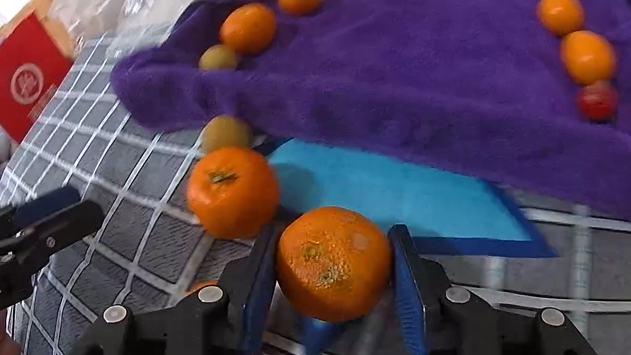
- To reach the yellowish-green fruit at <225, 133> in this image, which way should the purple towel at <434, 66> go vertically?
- down
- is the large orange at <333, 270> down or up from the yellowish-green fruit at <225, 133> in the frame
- down
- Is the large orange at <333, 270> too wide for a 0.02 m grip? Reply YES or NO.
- YES
